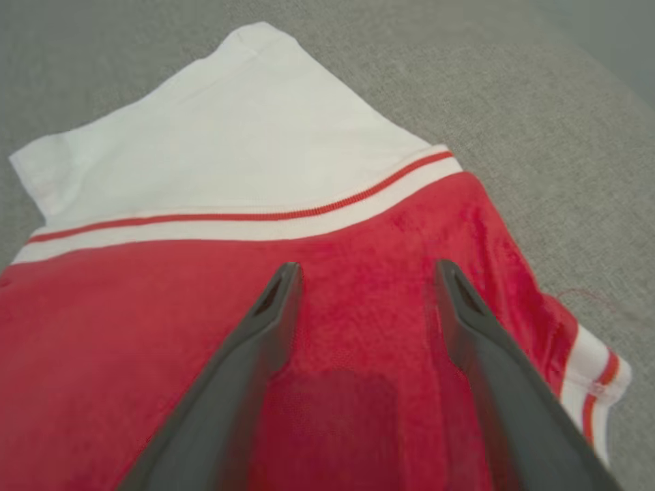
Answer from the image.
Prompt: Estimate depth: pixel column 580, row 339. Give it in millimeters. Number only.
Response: 101

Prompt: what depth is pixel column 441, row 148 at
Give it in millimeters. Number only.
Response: 144

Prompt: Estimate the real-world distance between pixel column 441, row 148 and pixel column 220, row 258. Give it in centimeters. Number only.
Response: 10.1

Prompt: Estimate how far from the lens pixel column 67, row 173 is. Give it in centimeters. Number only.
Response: 14.7

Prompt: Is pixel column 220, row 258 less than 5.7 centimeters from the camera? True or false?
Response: false

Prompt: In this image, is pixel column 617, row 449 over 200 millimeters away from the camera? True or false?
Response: false

